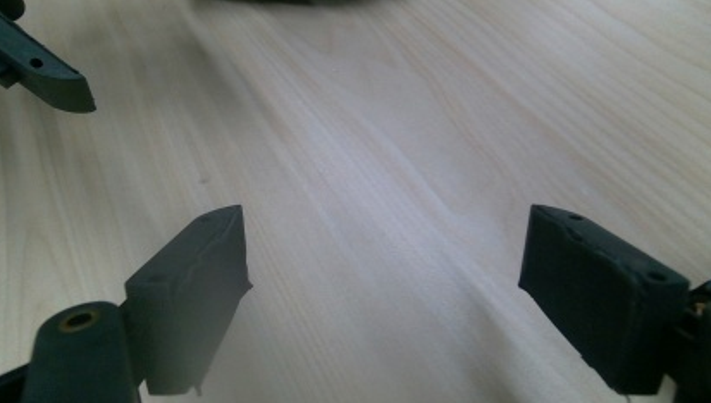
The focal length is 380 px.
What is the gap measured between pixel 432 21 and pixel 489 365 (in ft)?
0.573

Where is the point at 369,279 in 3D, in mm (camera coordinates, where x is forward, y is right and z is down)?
(142, 5, 30)

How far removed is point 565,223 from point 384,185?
3.39 inches

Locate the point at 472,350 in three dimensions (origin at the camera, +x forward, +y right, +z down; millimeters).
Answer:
(127, 40, 50)

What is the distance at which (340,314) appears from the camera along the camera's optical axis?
137 mm

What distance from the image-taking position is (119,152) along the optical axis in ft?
0.614

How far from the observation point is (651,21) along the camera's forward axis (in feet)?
0.617

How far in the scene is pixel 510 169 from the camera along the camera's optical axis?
15.7 centimetres

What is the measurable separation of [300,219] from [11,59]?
104 mm

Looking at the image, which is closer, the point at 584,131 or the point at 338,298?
the point at 338,298

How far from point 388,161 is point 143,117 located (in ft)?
0.436

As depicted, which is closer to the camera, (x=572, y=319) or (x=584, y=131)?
(x=572, y=319)

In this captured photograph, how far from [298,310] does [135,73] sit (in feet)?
0.573

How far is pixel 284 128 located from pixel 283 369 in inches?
4.25

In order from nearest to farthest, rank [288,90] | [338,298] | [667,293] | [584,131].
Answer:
[667,293] < [338,298] < [584,131] < [288,90]

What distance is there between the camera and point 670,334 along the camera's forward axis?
0.207 feet

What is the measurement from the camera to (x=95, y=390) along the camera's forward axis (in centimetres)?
4.4

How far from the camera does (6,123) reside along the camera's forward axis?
0.208 m

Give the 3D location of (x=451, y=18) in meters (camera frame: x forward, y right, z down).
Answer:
(0.206, 0.053, -0.101)

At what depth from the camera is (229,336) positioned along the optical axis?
0.451 ft

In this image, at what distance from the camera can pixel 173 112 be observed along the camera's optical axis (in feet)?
0.643

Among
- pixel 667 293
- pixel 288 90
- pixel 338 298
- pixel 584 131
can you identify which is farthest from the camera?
pixel 288 90
